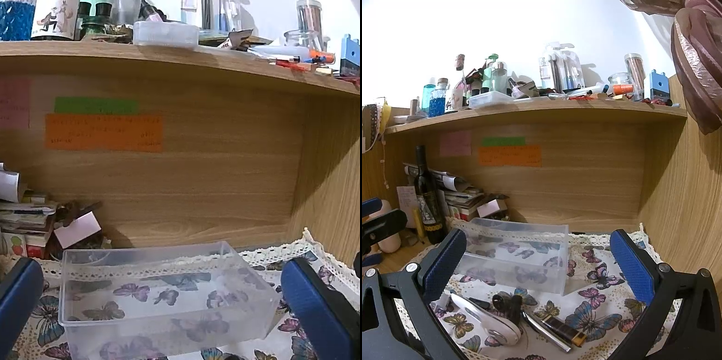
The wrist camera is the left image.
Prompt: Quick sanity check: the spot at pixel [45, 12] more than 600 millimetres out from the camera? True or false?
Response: false

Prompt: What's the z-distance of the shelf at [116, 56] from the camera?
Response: 259 millimetres

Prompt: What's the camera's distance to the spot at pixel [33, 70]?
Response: 375 millimetres

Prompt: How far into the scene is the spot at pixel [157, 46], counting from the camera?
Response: 264 millimetres

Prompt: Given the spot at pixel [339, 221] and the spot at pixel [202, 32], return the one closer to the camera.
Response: the spot at pixel [202, 32]

